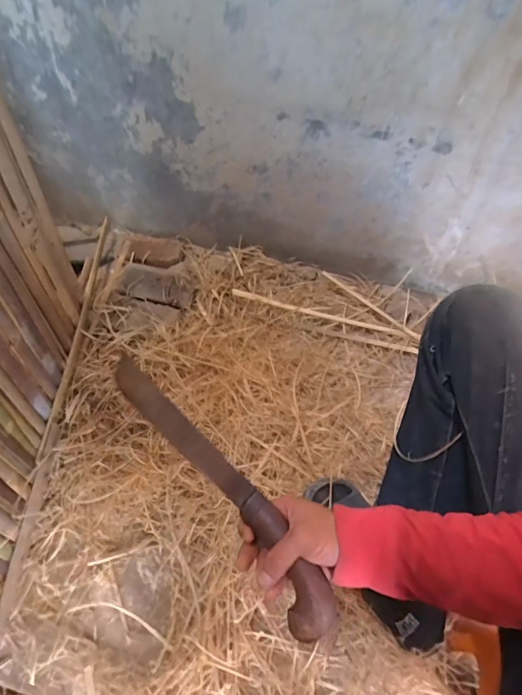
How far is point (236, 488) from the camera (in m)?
0.45
